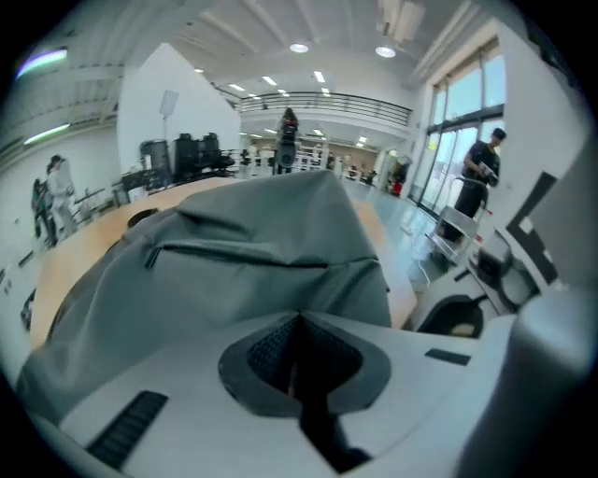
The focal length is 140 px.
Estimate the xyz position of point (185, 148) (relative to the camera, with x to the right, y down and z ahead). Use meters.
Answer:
(-2.376, -1.944, 2.195)

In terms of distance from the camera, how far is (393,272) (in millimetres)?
244

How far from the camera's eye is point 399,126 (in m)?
3.677

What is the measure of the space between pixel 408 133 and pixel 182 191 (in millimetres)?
6798

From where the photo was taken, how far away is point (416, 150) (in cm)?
326.0

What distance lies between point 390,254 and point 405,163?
5444 mm

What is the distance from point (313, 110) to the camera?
13.960ft

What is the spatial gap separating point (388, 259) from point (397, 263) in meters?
0.023

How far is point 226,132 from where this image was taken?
11.877 feet

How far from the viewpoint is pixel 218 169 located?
10.703ft

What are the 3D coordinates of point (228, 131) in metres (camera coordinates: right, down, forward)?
(-2.284, -3.614, 3.682)

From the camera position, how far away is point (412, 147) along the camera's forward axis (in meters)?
3.431

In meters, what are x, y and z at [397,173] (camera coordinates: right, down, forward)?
(3.458, -2.335, 4.013)

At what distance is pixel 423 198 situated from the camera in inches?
129.16

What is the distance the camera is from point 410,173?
3.721m
